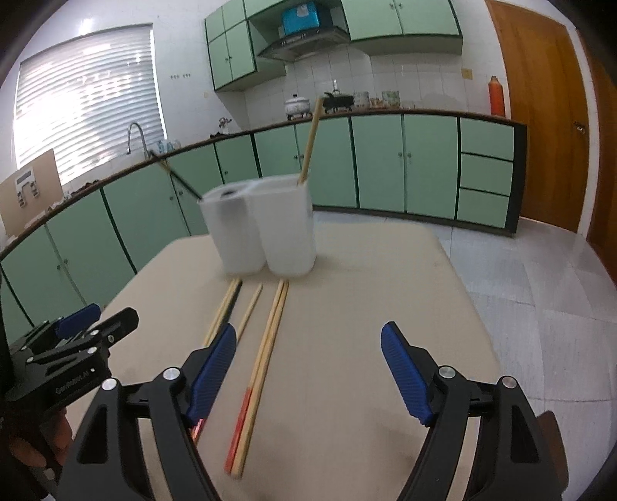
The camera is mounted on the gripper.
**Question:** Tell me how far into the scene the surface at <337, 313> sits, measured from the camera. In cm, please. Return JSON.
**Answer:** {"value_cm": 25.1}

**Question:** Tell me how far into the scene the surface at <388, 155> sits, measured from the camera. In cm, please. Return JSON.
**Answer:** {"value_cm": 139.9}

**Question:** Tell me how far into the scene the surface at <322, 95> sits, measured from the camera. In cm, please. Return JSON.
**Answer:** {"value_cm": 186.7}

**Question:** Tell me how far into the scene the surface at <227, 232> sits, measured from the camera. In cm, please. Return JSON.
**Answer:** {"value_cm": 30.2}

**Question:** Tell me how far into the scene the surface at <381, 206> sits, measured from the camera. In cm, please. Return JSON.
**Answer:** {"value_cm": 164.4}

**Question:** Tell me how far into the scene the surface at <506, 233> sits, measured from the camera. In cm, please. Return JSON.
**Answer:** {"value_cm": 117.4}

